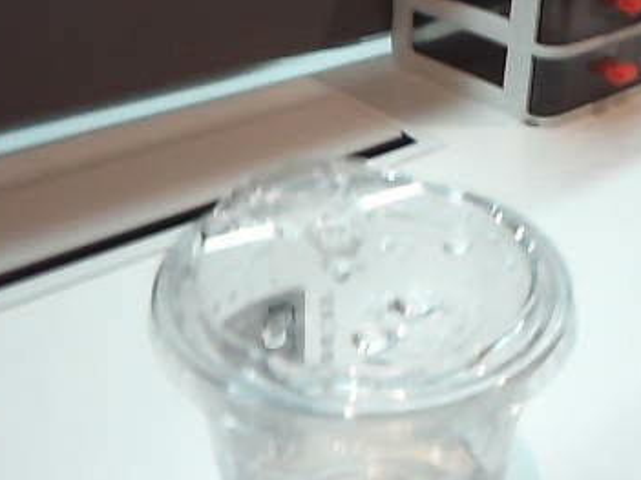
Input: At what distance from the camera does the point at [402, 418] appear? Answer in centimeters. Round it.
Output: About 16 cm
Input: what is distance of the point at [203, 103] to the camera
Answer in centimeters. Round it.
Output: About 57 cm
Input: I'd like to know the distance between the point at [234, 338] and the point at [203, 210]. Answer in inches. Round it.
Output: About 11 in
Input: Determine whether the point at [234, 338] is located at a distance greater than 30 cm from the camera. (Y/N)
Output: N
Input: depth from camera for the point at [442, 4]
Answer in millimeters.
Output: About 565 mm
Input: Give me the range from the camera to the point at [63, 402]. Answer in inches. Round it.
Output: About 13 in
